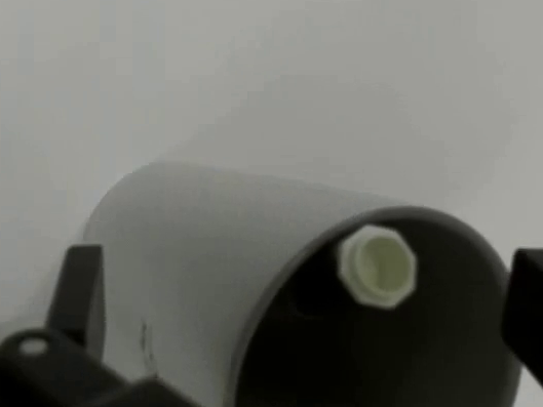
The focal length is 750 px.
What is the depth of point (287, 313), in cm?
25.8
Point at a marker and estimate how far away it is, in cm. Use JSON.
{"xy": [378, 267], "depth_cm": 15.2}
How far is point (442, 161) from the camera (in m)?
0.339
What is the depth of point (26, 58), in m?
0.256
